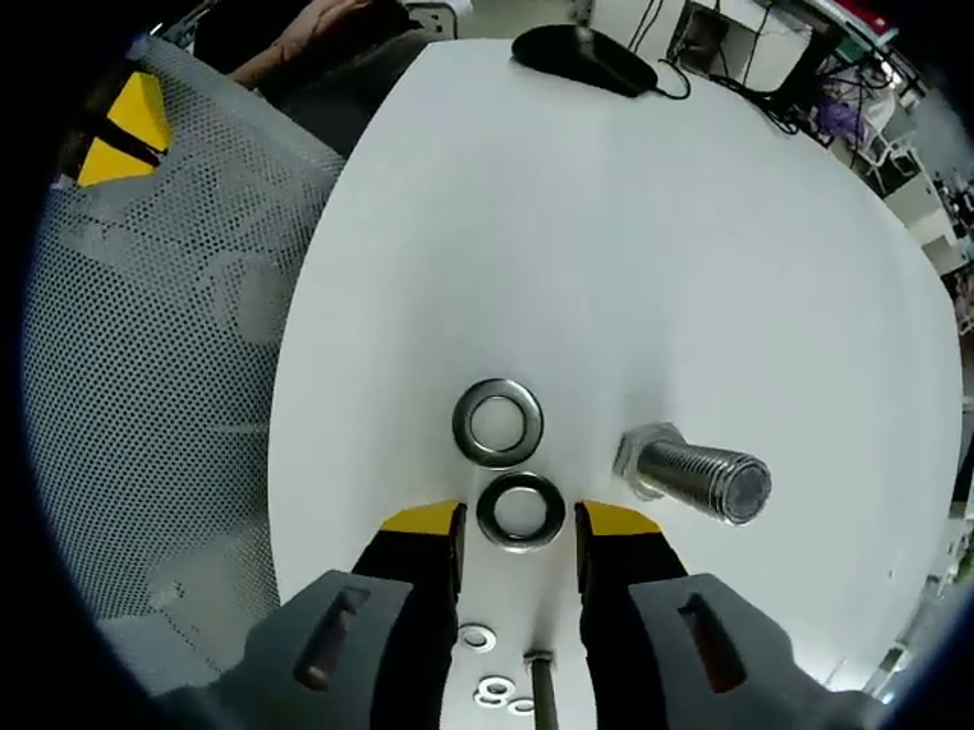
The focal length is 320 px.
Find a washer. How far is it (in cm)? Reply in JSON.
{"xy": [481, 455], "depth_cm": 12.6}
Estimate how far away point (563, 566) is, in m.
0.12
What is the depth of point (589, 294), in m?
0.14
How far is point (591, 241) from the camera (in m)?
0.14
